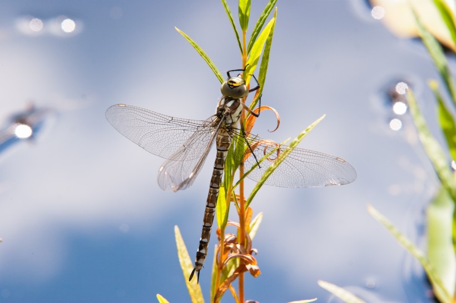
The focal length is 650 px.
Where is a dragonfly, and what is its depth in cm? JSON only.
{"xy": [221, 131], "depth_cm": 23.1}
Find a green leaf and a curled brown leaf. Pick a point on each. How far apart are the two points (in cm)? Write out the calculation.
Green leaf: pixel (264, 62), depth ≈ 19.9 cm
Curled brown leaf: pixel (253, 118), depth ≈ 20.7 cm
Difference across the image ≈ 1.7 cm
Depth difference = 20.7 - 19.9 = 0.8 cm
Total distance = sqrt(difference across the image^2 + depth difference^2) = sqrt(1.7^2 + 0.8^2) = 1.9 cm
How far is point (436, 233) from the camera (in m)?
0.272
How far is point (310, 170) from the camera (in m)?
0.222
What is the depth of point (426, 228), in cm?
28.1
